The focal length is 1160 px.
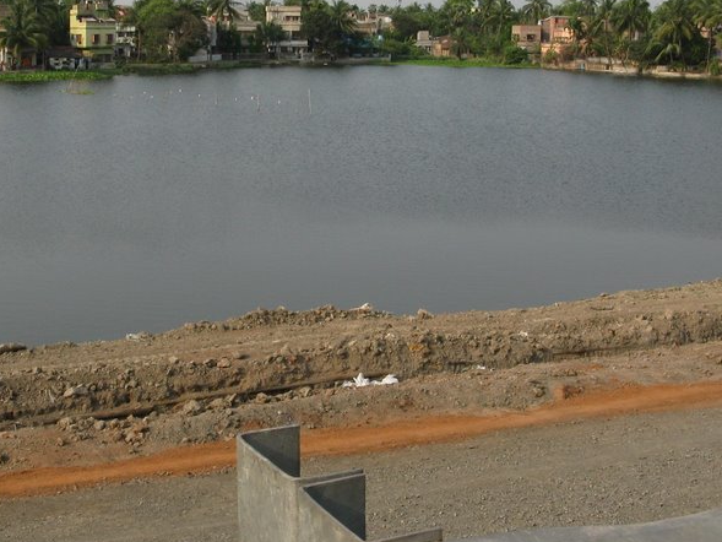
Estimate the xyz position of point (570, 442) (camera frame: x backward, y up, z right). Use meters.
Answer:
(-10.04, -1.43, 1.75)

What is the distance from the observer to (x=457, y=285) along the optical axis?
2150 centimetres

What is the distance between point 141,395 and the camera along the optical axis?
11.4m

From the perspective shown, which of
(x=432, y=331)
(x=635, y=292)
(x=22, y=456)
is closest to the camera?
(x=22, y=456)

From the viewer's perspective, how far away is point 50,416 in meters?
10.9

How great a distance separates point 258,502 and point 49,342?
42.2 ft

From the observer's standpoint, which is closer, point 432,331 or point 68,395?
point 68,395

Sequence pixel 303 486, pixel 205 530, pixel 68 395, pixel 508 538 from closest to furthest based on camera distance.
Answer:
1. pixel 508 538
2. pixel 303 486
3. pixel 205 530
4. pixel 68 395

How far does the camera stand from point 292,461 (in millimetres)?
4917

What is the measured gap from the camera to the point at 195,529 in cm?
788

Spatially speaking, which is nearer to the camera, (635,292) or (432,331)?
(432,331)

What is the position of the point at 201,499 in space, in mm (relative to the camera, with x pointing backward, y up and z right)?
(-8473, -1658, -1161)

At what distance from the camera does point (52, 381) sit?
11250 millimetres

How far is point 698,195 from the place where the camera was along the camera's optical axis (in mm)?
34577

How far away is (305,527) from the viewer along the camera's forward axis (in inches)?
165

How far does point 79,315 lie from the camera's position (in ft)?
60.6

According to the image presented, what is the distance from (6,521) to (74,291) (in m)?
12.5

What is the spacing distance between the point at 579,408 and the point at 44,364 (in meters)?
5.79

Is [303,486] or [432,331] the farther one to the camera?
[432,331]

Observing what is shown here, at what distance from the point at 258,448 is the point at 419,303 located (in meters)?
15.1

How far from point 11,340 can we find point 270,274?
6.21 meters

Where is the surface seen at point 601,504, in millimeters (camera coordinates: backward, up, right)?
(-8499, -1647, 1691)

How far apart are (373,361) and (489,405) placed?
1897 mm
